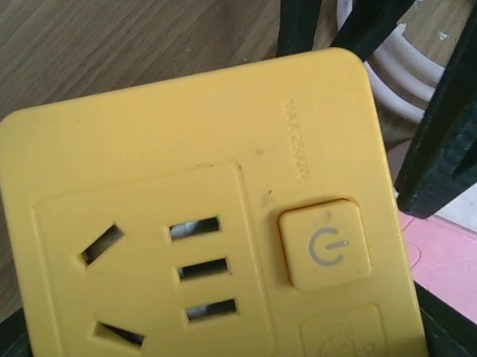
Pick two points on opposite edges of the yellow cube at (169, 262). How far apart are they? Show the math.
Actual size ≈ 5.8 cm
Opposite edges: (21, 292), (396, 217)
Size in the image = sqrt((396 - 21)^2 + (292 - 217)^2) = 382 px
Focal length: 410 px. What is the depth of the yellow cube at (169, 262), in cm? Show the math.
Distance from the camera = focal length * actual size / size in the image = 410 * 5.8 / 382 = 6.2 cm
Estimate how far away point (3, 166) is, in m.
0.06
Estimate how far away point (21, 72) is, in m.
0.16
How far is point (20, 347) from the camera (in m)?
0.06
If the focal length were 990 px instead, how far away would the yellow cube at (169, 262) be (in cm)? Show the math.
Distance from the camera = focal length * actual size / size in the image = 990 * 5.8 / 382 = 15.0 cm
